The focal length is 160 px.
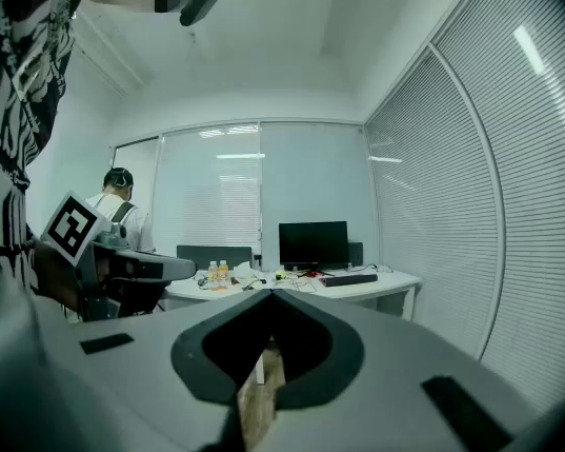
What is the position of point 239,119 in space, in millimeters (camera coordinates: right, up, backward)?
(-449, 1136, -1442)

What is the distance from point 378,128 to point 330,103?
55.6cm

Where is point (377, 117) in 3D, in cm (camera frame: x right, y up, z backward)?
(97.3, 105.9, -126.8)

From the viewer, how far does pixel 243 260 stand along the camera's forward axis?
4.687ft

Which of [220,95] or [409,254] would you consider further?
[220,95]

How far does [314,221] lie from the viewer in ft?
4.716

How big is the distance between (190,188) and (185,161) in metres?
0.336

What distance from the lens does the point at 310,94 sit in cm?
140.1

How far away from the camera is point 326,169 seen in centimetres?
141.7

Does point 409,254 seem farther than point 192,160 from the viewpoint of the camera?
No

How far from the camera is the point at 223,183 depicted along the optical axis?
148.4 cm

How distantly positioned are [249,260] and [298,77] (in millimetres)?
2092

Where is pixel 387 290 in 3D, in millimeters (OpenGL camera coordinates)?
(670, -414, -895)

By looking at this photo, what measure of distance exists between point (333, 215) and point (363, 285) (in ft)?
2.195

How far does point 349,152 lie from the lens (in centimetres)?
139.7

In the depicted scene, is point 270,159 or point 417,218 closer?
point 417,218

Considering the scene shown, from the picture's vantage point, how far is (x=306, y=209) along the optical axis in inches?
56.72

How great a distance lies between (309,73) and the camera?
1390mm

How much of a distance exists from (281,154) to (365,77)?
1.294m

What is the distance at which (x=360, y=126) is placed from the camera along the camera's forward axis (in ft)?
4.540

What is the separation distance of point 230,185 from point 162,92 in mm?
2030
